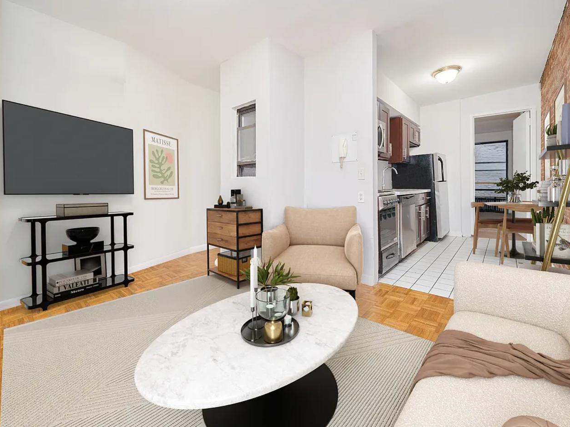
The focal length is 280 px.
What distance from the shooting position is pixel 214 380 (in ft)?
3.00

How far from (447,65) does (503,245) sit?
2.51 m

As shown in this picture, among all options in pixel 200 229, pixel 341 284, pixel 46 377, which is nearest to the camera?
pixel 46 377

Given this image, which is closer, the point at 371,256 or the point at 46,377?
the point at 46,377

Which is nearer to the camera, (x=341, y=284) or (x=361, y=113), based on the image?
(x=341, y=284)

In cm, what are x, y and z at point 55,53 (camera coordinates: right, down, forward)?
(-220, -155, 284)

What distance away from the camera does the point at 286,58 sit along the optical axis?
324 cm

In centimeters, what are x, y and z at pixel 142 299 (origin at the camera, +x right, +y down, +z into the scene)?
(-129, 78, 265)

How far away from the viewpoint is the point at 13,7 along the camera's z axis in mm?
2598

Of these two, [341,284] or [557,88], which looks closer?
[341,284]

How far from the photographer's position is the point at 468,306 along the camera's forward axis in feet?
4.34

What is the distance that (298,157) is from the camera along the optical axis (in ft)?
11.1

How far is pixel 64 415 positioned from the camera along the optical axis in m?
1.30

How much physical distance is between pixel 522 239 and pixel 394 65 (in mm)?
3795

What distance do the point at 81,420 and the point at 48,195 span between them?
2.30 m

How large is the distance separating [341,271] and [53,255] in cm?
269

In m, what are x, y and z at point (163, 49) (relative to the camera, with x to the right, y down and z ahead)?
(-1.43, -1.95, 3.42)

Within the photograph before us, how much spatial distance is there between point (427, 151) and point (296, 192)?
12.0 ft

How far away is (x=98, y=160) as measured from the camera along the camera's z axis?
9.89ft

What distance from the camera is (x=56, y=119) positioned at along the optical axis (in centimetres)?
270

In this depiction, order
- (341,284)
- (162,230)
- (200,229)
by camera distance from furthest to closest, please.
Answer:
(200,229) → (162,230) → (341,284)

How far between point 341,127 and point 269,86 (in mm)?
893

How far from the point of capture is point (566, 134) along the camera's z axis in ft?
5.12
